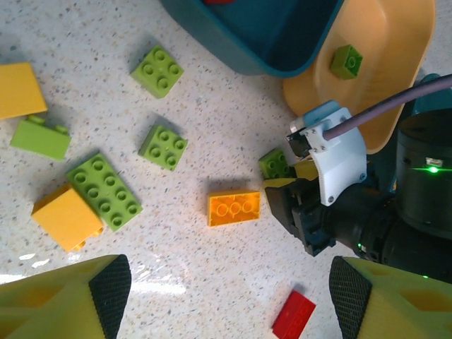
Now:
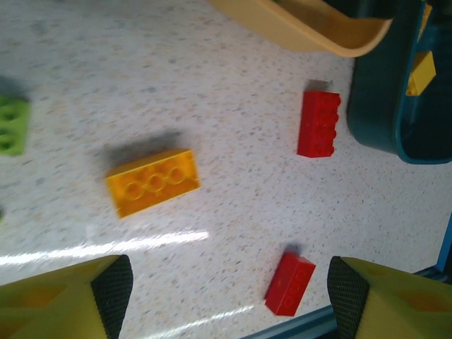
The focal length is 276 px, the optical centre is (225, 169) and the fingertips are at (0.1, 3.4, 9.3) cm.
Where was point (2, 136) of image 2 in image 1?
[171, 157]
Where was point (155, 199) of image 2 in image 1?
[232, 219]
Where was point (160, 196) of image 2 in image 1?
[235, 218]
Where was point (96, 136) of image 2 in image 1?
[204, 169]
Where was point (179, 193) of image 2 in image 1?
[245, 219]
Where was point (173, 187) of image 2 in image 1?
[243, 214]
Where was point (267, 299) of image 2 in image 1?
[274, 328]
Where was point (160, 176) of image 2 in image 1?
[238, 204]
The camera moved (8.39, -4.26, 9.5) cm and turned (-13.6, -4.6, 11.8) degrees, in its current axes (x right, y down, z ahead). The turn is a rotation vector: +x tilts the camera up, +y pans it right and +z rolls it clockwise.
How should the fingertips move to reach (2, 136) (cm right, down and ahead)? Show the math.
In image 1: (171, 157)
Lens distortion: small
Without the rotation = (171, 157) rotated by (13.6, 4.6, -11.8) degrees = (184, 100)
Disparity in x = 184 - 2 = 182 px
Pixels from centre = 184 - 225 = -41 px
Depth = (focal length * move right - pixels from centre * move ahead) / disparity = (276 * 8.39 - (-41) * 9.5) / 182 = (2315.64 - (-389.5)) / 182 = 2705.14 / 182 = 14.9 cm
Right of the camera ≈ -12.2 cm
Down from the camera ≈ -1.8 cm
From the fingertips = (right, down, depth) - fingertips = (-12.2, -1.8, 14.9) - (0.1, 3.4, 9.3) = (-12.3, -5.2, 5.6) cm
Is that point where the fingertips would close? no
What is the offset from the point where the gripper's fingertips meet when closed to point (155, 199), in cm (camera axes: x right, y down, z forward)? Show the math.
In image 1: (232, 219)
Lens distortion: small
Without the rotation = (232, 219) rotated by (13.6, 4.6, -11.8) degrees = (257, 149)
Disparity in x = 257 - 155 = 102 px
Pixels from centre = 257 - 225 = 32 px
Depth = (focal length * move right - pixels from centre * move ahead) / disparity = (276 * 8.39 - 32 * 9.5) / 102 = (2315.64 - 304) / 102 = 2011.64 / 102 = 19.7 cm
Right of the camera = (x - centre x) * depth / focal length = (155 - 225) * 19.7 / 276 = -5.0 cm
Down from the camera = (y - centre y) * depth / focal length = (199 - 169) * 19.7 / 276 = 2.1 cm
From the fingertips = (right, down, depth) - fingertips = (-5.0, 2.1, 19.7) - (0.1, 3.4, 9.3) = (-5.1, -1.3, 10.4) cm
Is that point where the fingertips would close? no
